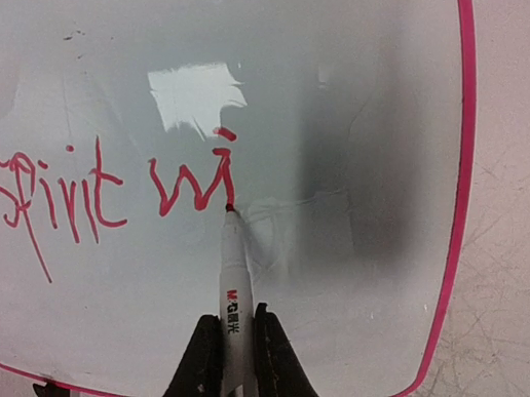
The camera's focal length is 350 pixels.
Input: Measure how far the white marker @ (x=239, y=382) is from the gripper's fingertips. In mm, please. Roughly is fine. Write numbers in words.
Output: thirty-two millimetres
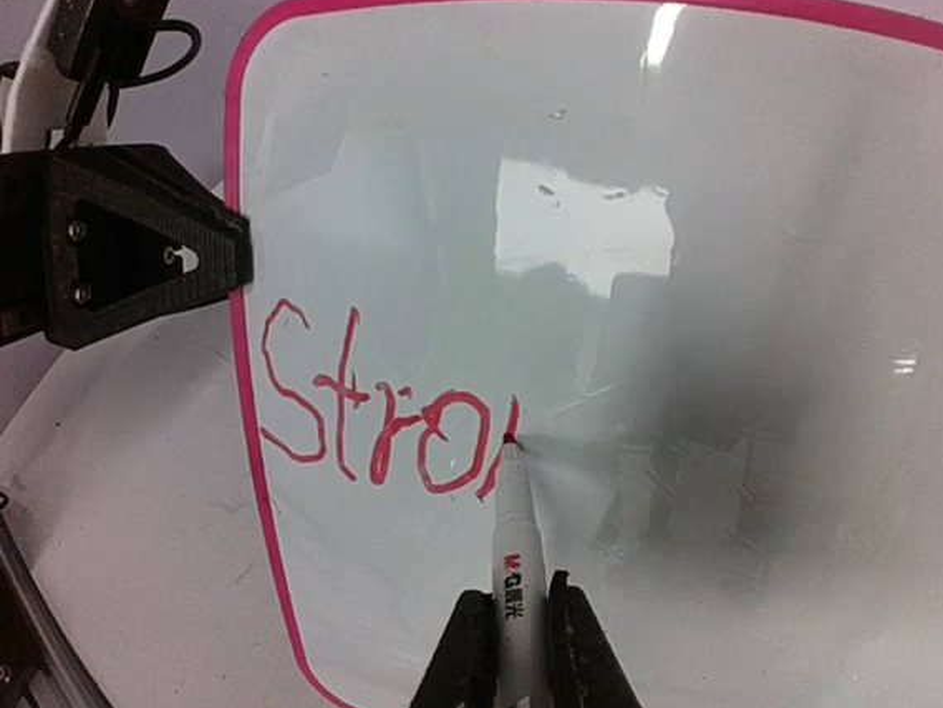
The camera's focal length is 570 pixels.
Input: Measure how far the whiteboard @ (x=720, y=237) is from the gripper's fingertips. In mm, please. Roughly is fine. Write numbers in words.
Output: eighty-five millimetres
